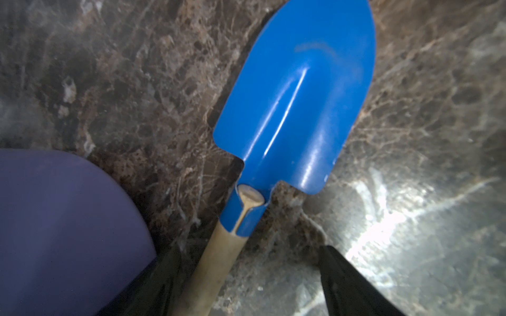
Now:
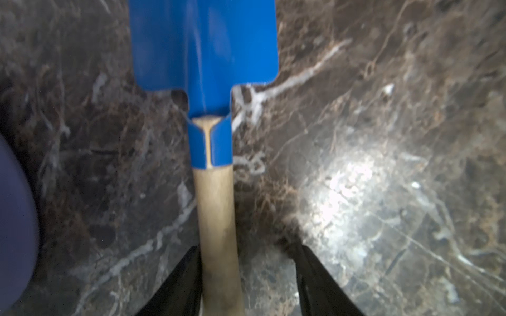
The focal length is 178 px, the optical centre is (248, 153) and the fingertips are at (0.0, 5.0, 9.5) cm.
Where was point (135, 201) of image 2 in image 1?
[251, 292]
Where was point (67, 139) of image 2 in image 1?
[196, 229]
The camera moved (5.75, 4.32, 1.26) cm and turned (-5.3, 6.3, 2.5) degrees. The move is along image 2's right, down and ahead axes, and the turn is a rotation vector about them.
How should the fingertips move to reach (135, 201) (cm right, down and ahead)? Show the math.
Same point in image 1: (251, 292)
Lens distortion: small
Without the rotation = (251, 292) rotated by (5.3, -6.3, -2.5) degrees = (237, 268)
Shift in x = 237 − 135 = 102 px
Pixels from centre = 237 − 248 = -11 px
Depth = (focal length × move right − pixels from centre × move ahead) / shift = (178 × 5.75 − (-11) × 1.26) / 102 = (1023.5 − (-13.86)) / 102 = 1037.36 / 102 = 10.2 cm
Right of the camera ≈ -6.6 cm
Down from the camera ≈ 2.6 cm
From the fingertips = (right, down, depth) − fingertips = (-6.6, 2.6, 10.2) − (0.0, 5.0, 9.5) = (-6.6, -2.4, 0.7) cm
Is that point where the fingertips would close? no
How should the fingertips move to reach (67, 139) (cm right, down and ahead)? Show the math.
Same point in image 1: (196, 229)
Lens distortion: small
Without the rotation = (196, 229) rotated by (5.3, -6.3, -2.5) degrees = (179, 215)
Shift in x = 179 − 67 = 112 px
Pixels from centre = 179 − 248 = -69 px
Depth = (focal length × move right − pixels from centre × move ahead) / shift = (178 × 5.75 − (-69) × 1.26) / 112 = (1023.5 − (-86.94)) / 112 = 1110.44 / 112 = 9.9 cm
Right of the camera = (x − centre x) × depth / focal length = (67 − 248) × 9.9 / 178 = -10.1 cm
Down from the camera = (y − centre y) × depth / focal length = (139 − 153) × 9.9 / 178 = -0.8 cm
From the fingertips = (right, down, depth) − fingertips = (-10.1, -0.8, 9.9) − (0.0, 5.0, 9.5) = (-10.1, -5.8, 0.4) cm
Is that point where the fingertips would close? no
